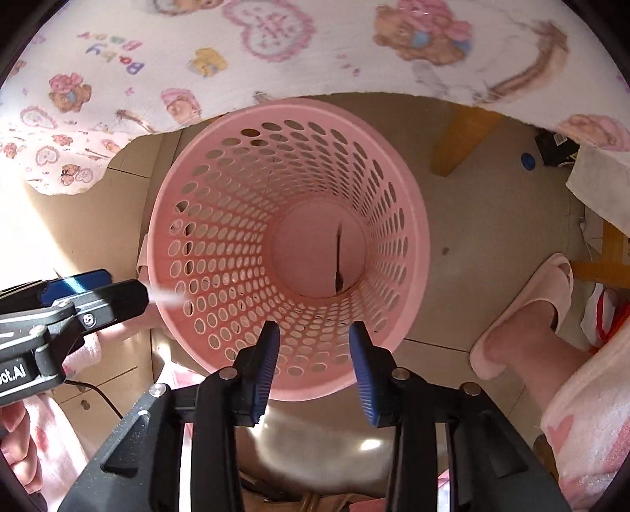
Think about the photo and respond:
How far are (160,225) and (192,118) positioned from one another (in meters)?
0.137

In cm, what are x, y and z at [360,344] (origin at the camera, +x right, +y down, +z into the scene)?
(2.0, 3.4, 10.0)

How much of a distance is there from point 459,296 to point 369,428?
295mm

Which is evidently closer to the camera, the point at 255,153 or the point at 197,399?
the point at 197,399

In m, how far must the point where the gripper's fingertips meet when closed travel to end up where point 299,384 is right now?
0.074

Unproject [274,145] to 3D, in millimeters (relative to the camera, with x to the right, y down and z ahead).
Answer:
(-41, -122, 222)

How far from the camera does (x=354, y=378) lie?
15.7 centimetres

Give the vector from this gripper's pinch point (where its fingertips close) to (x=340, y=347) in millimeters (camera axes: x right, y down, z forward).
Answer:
(22, 38, 81)

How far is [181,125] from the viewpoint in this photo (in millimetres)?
103

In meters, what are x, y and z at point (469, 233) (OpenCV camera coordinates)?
(0.245, -0.050, 0.323)

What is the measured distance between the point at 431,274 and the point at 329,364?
238 mm

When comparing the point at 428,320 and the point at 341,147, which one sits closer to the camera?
the point at 341,147

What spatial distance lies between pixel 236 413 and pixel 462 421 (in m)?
0.072

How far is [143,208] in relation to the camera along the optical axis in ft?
1.307

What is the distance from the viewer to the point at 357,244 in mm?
361

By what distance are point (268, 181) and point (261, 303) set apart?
161 mm

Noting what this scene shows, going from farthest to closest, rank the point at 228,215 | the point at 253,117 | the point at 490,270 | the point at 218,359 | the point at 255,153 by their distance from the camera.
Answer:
1. the point at 490,270
2. the point at 228,215
3. the point at 255,153
4. the point at 218,359
5. the point at 253,117

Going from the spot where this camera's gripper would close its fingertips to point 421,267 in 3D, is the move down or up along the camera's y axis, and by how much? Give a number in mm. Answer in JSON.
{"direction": "up", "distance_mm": 35}

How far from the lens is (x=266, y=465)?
1.424ft

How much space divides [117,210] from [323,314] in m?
0.415

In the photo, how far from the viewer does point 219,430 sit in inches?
2.03

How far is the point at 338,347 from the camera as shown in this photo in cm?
21.3

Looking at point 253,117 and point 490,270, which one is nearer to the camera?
point 253,117

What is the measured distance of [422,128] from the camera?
0.329 m

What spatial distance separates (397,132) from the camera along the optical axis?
33.9 cm

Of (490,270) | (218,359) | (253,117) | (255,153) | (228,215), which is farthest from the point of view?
(490,270)

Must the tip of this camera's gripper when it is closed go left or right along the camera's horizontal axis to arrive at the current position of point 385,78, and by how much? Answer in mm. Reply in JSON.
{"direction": "right", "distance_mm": 20}
